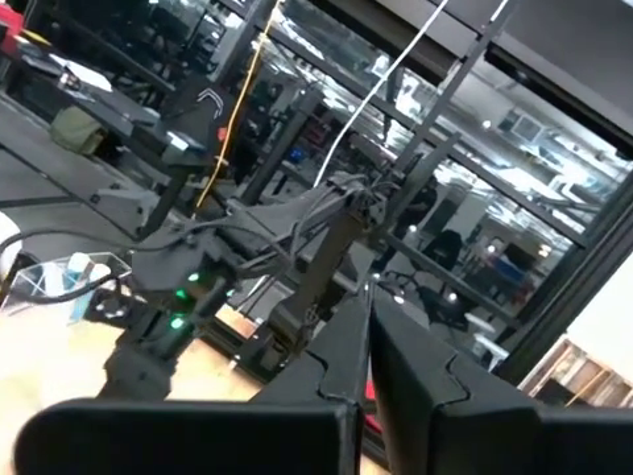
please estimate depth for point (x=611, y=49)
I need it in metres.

3.130 metres

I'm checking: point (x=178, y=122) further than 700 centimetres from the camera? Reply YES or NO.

NO

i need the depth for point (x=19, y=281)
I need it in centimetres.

57.7 centimetres

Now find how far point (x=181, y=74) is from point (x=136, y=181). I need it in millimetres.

957 millimetres

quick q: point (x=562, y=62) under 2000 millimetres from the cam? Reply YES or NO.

NO

